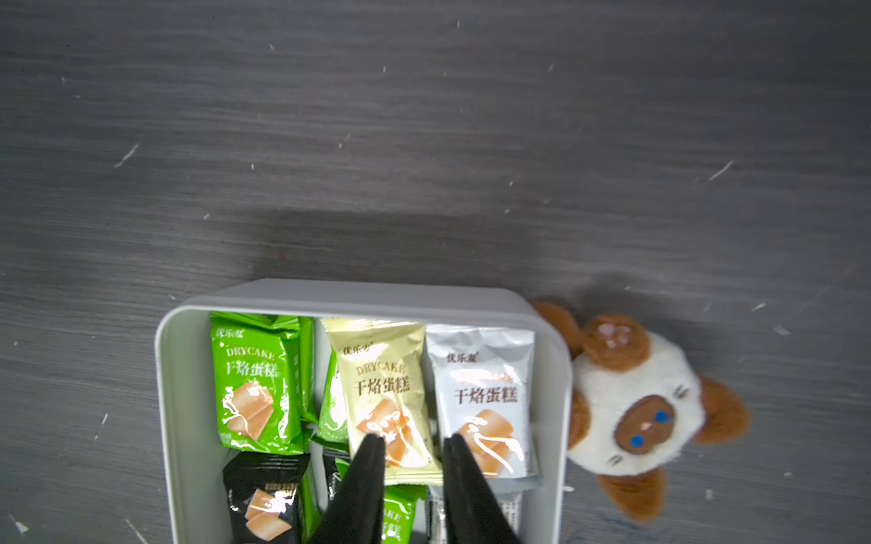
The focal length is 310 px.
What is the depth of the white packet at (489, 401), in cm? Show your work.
Actual span ~ 4.6 cm
Opposite edges: (436, 401), (528, 401)
Span in the image = 528 - 436 = 92 px
Distance = focal length * actual span / span in the image = 310 * 4.6 / 92 = 15.5 cm
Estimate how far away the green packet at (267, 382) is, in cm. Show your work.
Actual span ~ 4.4 cm
Opposite edges: (215, 387), (300, 380)
Span in the image = sqrt((300 - 215)**2 + (387 - 380)**2) = 85 px
Distance = focal length * actual span / span in the image = 310 * 4.4 / 85 = 16.0 cm
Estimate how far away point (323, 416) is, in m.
0.174
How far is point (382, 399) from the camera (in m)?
0.155
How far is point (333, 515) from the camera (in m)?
0.067
